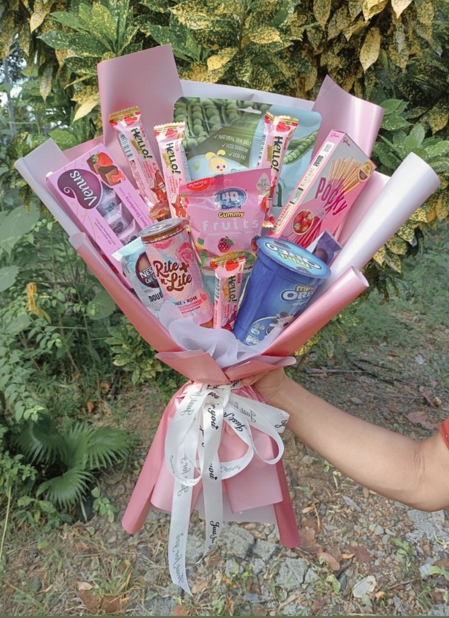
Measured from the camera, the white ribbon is 864 millimeters away.
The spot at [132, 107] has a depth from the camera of 881 millimeters.
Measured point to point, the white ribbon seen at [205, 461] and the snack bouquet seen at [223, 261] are 258 millimeters apart.
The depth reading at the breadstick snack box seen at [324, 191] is 854 millimeters.
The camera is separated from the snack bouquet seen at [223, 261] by 804 millimeters.
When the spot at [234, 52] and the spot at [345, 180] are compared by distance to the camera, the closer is the spot at [345, 180].
